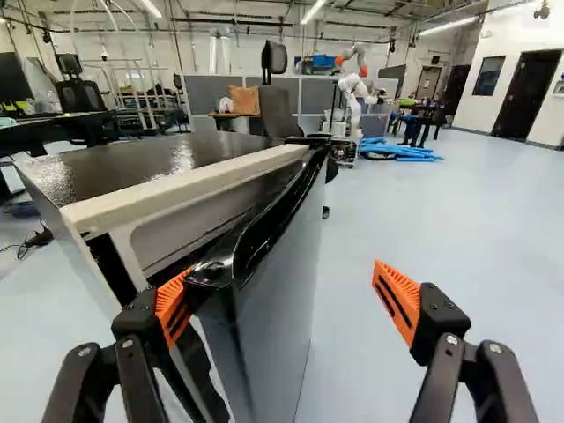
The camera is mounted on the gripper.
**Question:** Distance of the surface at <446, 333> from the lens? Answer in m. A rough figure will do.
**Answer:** The depth is 0.11 m.

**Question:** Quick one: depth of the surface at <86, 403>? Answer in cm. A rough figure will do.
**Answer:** I'd say 8 cm.

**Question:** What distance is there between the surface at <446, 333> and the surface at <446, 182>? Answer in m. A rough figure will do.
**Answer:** It's about 3.13 m.

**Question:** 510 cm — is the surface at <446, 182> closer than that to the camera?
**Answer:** Yes.

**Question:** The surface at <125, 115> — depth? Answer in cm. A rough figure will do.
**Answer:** 455 cm from the camera.

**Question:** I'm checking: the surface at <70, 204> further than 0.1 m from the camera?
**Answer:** Yes.

